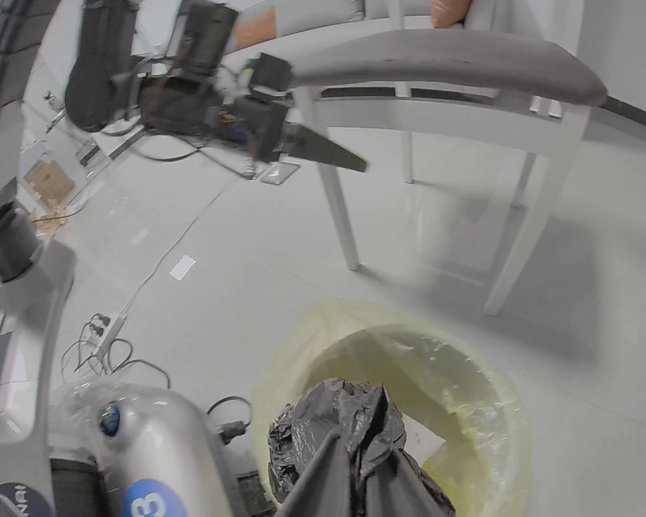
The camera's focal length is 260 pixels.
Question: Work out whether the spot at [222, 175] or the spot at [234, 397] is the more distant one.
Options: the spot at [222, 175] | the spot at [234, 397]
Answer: the spot at [222, 175]

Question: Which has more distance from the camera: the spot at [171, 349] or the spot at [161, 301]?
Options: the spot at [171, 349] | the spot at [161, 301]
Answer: the spot at [161, 301]

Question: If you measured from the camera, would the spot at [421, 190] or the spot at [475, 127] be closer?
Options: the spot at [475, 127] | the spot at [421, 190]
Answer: the spot at [475, 127]

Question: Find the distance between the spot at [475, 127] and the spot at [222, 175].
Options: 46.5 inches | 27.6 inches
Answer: 46.5 inches

